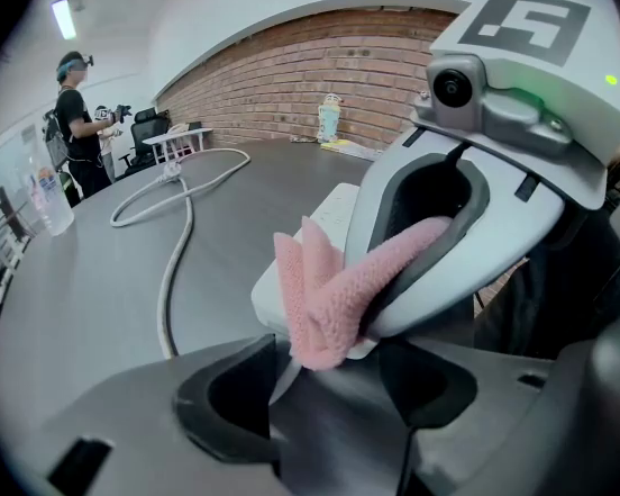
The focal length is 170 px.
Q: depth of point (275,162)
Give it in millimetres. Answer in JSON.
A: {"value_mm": 420}
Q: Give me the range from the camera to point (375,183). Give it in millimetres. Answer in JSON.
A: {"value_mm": 103}
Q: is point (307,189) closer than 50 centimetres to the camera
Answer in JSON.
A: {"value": true}
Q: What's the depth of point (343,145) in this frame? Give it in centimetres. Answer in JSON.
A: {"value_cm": 64.6}
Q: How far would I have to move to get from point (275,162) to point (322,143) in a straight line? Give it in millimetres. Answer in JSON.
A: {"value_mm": 336}
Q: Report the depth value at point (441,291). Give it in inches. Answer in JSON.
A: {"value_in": 2.4}
